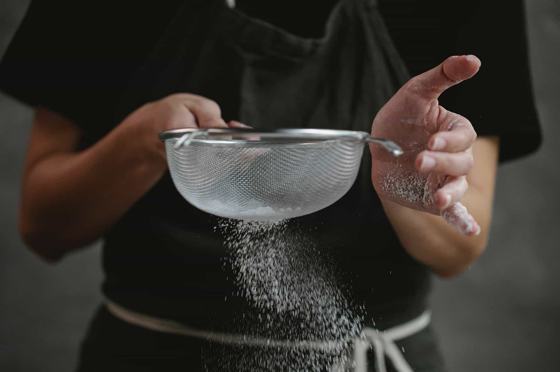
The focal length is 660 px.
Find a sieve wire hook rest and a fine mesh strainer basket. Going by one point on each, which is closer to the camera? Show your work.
Sieve wire hook rest: at (386, 145), depth ≈ 58.3 cm
Fine mesh strainer basket: at (265, 168), depth ≈ 68.7 cm
Compare the depths: 58.3 < 68.7
Closer: sieve wire hook rest
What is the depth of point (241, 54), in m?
0.95
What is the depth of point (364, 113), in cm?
94.6
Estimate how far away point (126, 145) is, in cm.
87.0
